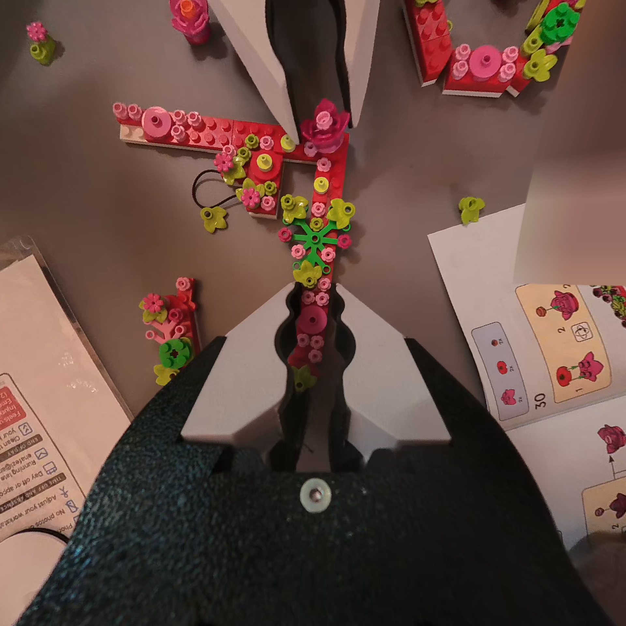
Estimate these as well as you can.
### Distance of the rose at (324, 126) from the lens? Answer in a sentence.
Looking through the camera, the rose at (324, 126) is about 12.4 centimeters away.

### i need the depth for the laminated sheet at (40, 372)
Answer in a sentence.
The distance between the lens and the laminated sheet at (40, 372) is 15.2 centimeters.

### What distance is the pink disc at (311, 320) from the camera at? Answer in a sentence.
Relative to the camera, the pink disc at (311, 320) sits at a depth of 14.8 centimeters.

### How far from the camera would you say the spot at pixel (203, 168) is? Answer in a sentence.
From the lens, the spot at pixel (203, 168) is about 15.3 centimeters away.

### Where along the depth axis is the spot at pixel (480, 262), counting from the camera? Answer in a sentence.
Relative to the camera, the spot at pixel (480, 262) sits at a depth of 15.4 centimeters.

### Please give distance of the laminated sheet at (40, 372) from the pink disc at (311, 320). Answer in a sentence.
Measured in 3D, the distance from the laminated sheet at (40, 372) to the pink disc at (311, 320) is 16.0 centimeters.

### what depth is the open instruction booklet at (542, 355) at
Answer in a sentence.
From where the picture was taken, the open instruction booklet at (542, 355) is about 14.8 centimeters away.

